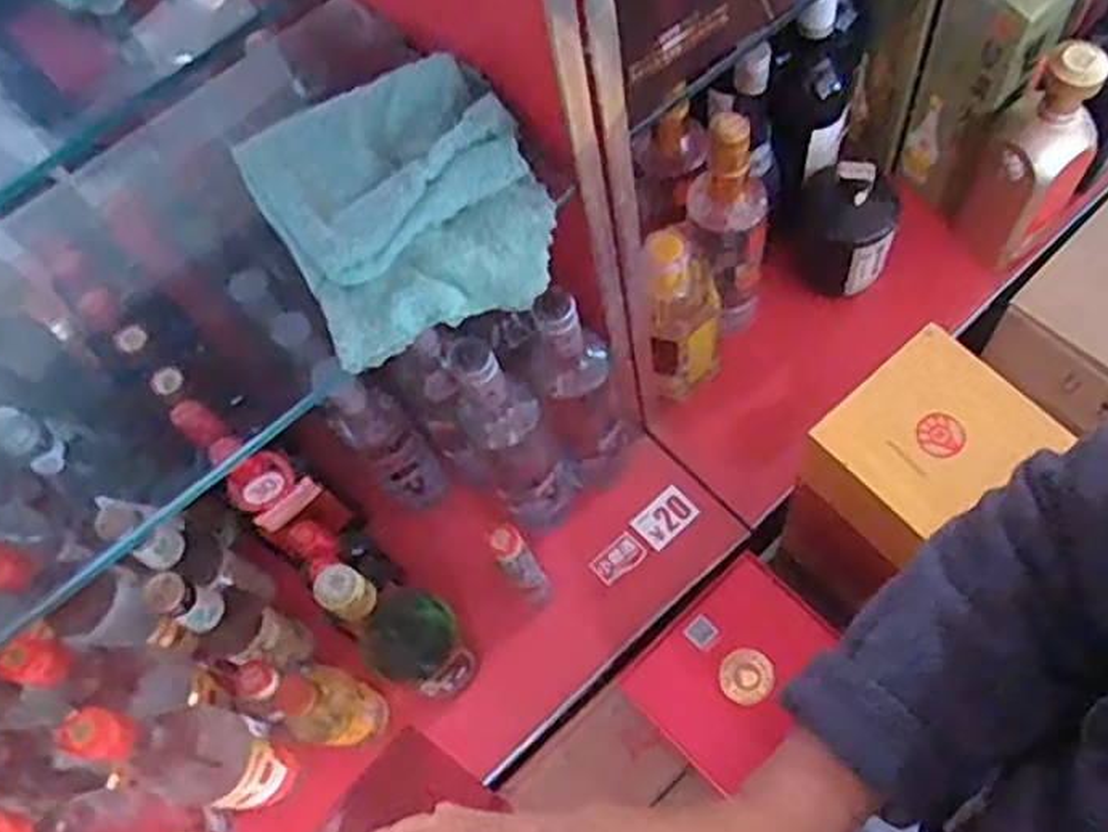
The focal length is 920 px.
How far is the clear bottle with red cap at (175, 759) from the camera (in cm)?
66.7
